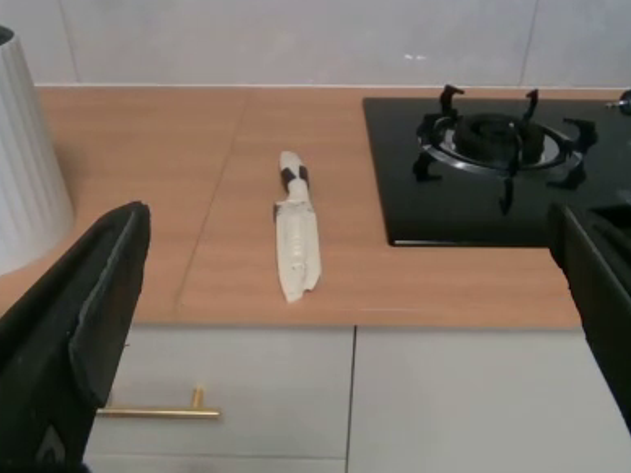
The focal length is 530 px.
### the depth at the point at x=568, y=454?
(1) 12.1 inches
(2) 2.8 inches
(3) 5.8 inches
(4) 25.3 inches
4

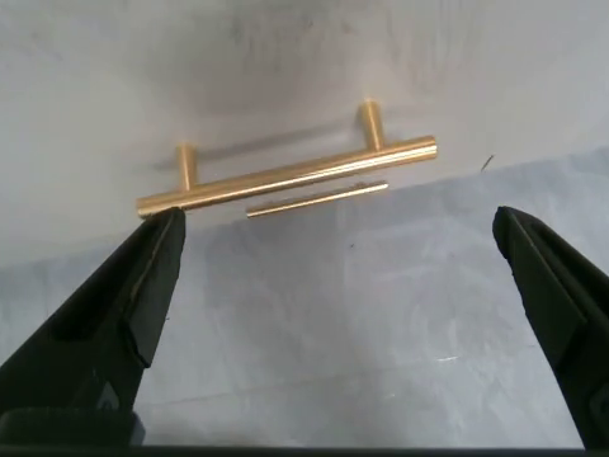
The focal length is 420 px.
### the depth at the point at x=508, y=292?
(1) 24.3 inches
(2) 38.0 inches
1

